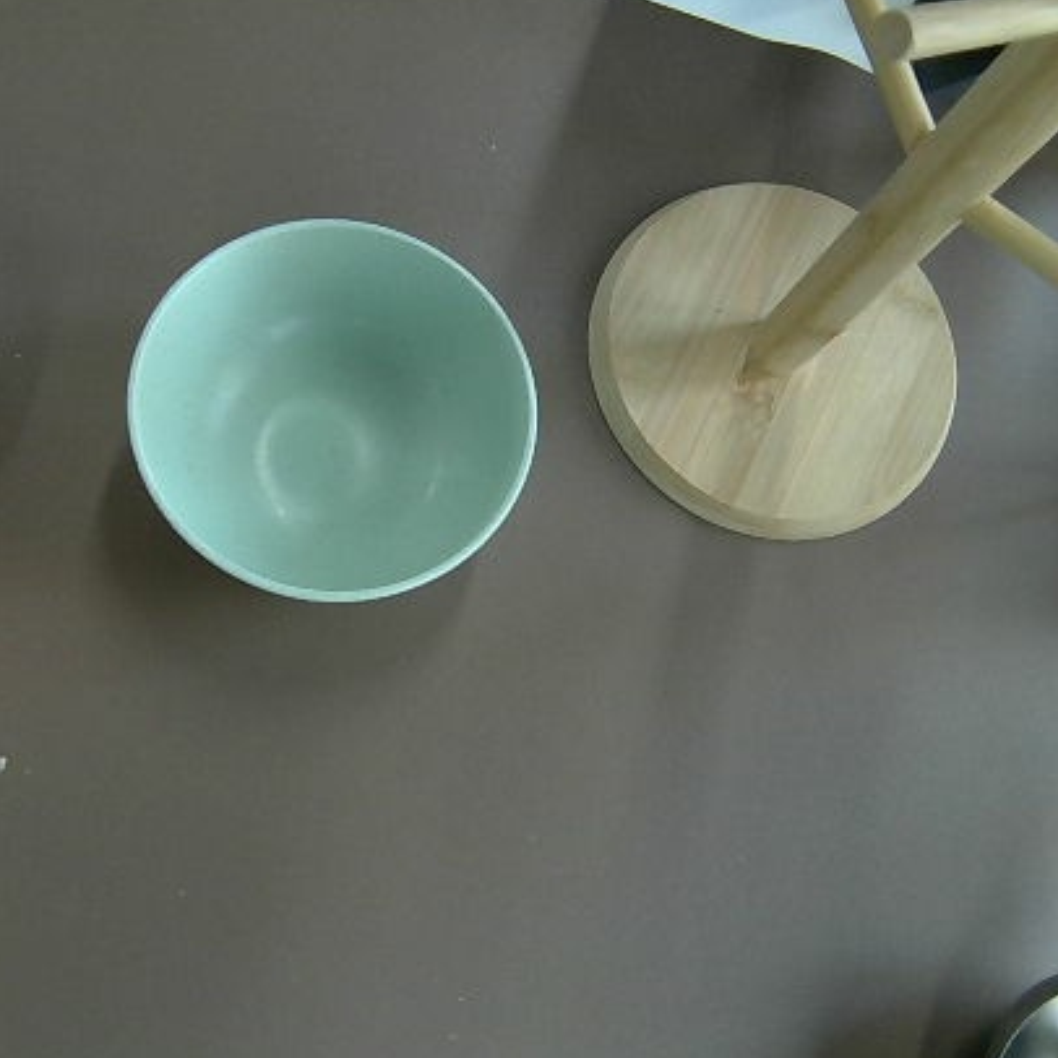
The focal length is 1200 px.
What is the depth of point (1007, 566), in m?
0.475
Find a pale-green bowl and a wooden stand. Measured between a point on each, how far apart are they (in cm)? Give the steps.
Pale-green bowl: at (329, 405), depth: about 44.5 cm
Wooden stand: at (770, 347), depth: about 45.5 cm
Difference across the image: about 16.7 cm
Depth difference = 45.5 - 44.5 = 1.0 cm
Straight-line distance = sqrt(difference across the image^2 + depth difference^2) = sqrt(16.7^2 + 1.0^2) = 16.7 cm
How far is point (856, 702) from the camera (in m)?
0.451
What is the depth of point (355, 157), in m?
0.486
